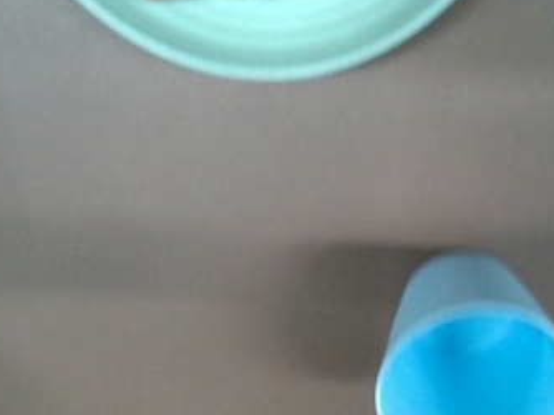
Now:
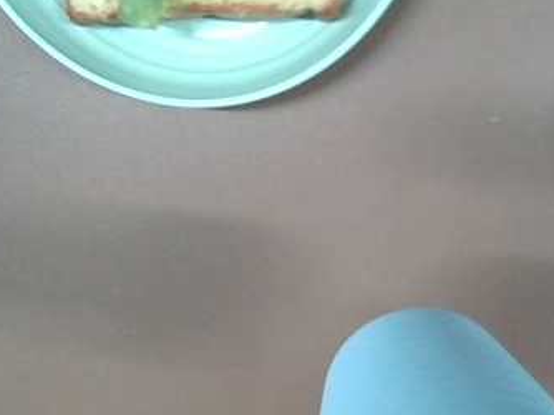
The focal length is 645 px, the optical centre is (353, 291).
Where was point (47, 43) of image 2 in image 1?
[126, 26]
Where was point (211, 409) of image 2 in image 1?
[327, 386]
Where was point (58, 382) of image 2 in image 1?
[169, 376]
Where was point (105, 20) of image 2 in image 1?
out of view
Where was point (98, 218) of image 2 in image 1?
[192, 205]
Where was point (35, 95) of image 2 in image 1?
[111, 82]
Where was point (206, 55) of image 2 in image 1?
[294, 15]
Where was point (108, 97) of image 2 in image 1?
[189, 74]
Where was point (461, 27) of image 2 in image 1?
out of view
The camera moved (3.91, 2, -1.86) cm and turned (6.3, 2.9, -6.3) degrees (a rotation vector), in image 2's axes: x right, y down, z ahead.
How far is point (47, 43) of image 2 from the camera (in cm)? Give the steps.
In image 1: (126, 26)
Lens distortion: small
Corrected for the turn = (126, 26) rotated by (-6.3, -2.9, 6.3) degrees = (125, 77)
Disparity in x = 125 - 47 = 78 px
Pixels from centre = 125 - 353 = -228 px
Depth = (focal length * move right - pixels from centre * move ahead) / disparity = (645 * 3.91 - (-228) * (-1.86)) / 78 = (2521.95 - 424.08) / 78 = 2097.87 / 78 = 26.9 cm
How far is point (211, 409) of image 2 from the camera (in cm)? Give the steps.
In image 1: (327, 386)
Lens distortion: small
Corrected for the turn = (327, 386) rotated by (-6.3, -2.9, 6.3) degrees = (279, 455)
Disparity in x = 279 - 211 = 68 px
Pixels from centre = 279 - 353 = -74 px
Depth = (focal length * move right - pixels from centre * move ahead) / disparity = (645 * 3.91 - (-74) * (-1.86)) / 68 = (2521.95 - 137.64) / 68 = 2384.31 / 68 = 35.1 cm
